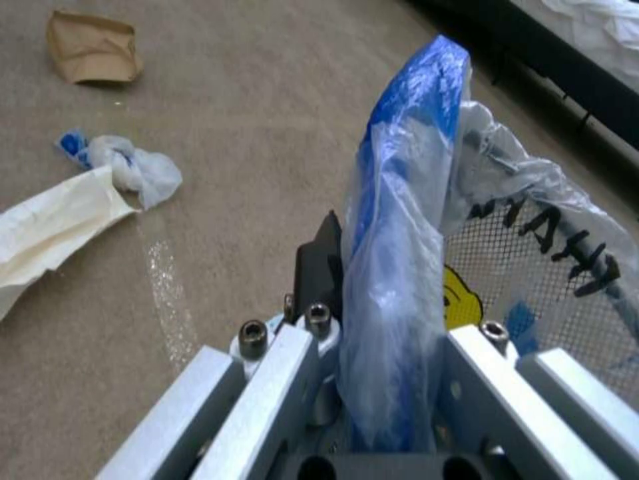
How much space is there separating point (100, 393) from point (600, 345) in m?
0.456

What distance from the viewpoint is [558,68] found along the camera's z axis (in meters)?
1.808

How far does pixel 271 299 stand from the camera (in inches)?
20.63

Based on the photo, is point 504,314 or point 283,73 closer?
point 504,314

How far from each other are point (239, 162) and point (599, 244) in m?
0.613

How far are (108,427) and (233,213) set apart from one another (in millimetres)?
319

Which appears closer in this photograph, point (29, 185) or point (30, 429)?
point (30, 429)

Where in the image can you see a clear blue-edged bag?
[406, 199]

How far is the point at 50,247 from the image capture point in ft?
1.308

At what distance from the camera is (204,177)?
0.618 m

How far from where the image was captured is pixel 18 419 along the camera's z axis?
1.070ft

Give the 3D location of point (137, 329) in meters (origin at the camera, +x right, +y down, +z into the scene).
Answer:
(-0.238, 0.088, 0.419)

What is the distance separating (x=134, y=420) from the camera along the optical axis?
0.363 meters

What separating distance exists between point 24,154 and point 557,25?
2.307m

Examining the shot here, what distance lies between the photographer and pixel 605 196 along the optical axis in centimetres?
158.7

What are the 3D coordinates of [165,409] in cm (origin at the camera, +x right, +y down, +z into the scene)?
(-3.5, 2.9, 7.3)

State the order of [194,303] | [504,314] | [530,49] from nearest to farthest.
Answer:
1. [504,314]
2. [194,303]
3. [530,49]

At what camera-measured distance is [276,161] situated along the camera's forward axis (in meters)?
0.736
